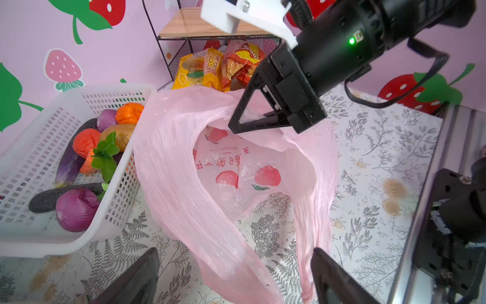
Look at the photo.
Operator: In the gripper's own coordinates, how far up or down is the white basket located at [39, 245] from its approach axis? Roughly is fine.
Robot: You'd move 11 centimeters down.
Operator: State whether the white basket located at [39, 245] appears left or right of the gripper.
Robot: Left, I think.
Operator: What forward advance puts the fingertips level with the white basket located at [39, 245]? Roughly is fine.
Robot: 10 centimeters ahead.
